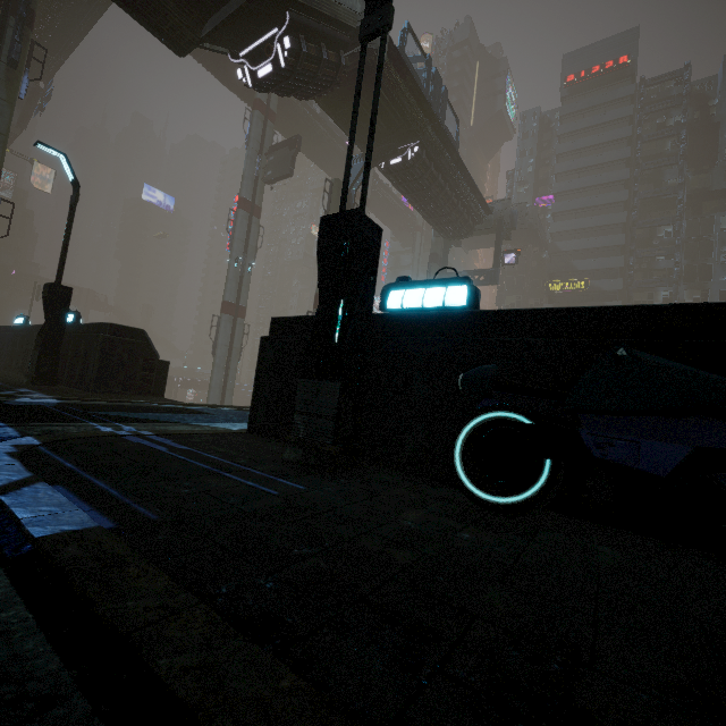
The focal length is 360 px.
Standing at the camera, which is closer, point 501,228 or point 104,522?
point 104,522

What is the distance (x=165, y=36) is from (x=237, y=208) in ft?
56.0

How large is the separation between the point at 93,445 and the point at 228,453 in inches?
53.4

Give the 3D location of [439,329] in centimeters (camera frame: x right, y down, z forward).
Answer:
(93, -41, 442)

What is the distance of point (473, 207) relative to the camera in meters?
30.0

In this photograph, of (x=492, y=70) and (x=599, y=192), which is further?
(x=492, y=70)

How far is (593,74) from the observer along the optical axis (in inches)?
2009

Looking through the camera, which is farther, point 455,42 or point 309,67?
point 455,42

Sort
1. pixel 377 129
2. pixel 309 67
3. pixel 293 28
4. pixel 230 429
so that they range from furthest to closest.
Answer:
pixel 377 129, pixel 309 67, pixel 293 28, pixel 230 429

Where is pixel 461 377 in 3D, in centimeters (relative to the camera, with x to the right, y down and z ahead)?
(97, 14, 360)

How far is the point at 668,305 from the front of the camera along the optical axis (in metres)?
3.21

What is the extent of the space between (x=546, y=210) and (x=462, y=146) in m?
22.2

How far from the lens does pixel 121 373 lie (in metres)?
10.4

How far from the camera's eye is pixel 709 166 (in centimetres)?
4784

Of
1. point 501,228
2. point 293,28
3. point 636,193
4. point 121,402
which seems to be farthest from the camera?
point 636,193

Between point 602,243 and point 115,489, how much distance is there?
5924 cm

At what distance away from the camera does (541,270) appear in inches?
2167

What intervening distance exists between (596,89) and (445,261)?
132ft

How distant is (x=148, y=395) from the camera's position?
1113 cm

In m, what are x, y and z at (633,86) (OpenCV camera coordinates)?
(36.38, -37.14, 48.81)

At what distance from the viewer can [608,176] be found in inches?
1929

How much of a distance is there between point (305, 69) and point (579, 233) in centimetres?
4785

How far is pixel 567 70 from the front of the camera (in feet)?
177
